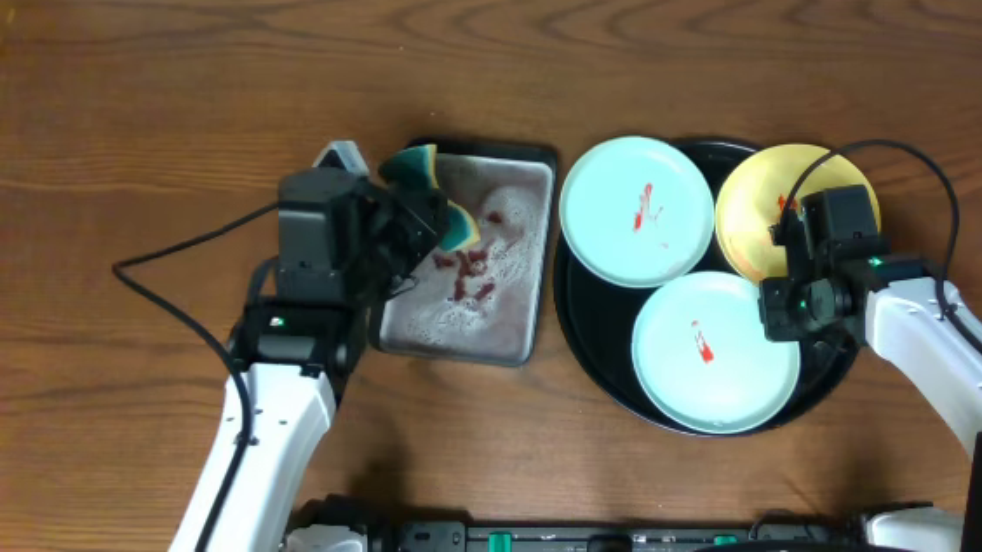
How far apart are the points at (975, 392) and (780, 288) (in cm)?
32.2
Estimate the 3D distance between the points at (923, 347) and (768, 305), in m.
0.255
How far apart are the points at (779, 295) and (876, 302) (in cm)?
20.5
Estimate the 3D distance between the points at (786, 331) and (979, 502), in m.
0.349
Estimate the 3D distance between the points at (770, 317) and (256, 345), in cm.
49.4
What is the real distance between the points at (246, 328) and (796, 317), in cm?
51.3
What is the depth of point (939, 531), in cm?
56.6
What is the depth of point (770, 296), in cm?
80.7
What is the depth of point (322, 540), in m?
0.654
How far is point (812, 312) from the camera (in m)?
0.762
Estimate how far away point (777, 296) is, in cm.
80.8
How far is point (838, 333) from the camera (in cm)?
80.8
